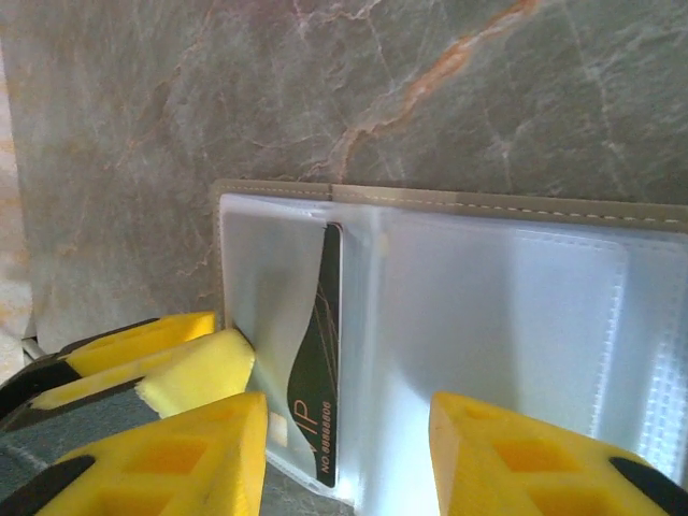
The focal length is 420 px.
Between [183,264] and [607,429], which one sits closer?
[607,429]

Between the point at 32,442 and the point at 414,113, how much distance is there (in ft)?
0.428

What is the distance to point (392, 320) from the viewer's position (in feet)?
0.364

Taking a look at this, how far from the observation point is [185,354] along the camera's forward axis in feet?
0.437

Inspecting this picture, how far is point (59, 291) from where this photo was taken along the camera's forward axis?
1.274 ft

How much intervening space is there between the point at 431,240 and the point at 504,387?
0.038 metres

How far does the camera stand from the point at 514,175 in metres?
0.092

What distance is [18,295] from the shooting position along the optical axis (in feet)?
1.781

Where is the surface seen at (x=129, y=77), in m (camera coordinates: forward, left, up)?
(0.226, 0.119, 0.096)

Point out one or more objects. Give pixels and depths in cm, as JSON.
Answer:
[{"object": "dark credit card", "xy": [320, 388], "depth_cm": 13.2}, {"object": "card holder", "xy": [505, 312], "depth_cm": 9.2}]

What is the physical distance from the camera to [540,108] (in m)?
0.087

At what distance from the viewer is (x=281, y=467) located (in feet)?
0.531

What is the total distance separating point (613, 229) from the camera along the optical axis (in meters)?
0.080

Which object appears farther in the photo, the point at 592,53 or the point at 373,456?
the point at 373,456

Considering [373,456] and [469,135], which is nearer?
[469,135]

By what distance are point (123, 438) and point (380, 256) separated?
0.069m

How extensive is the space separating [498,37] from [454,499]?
0.094m

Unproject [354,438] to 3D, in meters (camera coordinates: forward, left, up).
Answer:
(0.130, -0.002, -0.057)
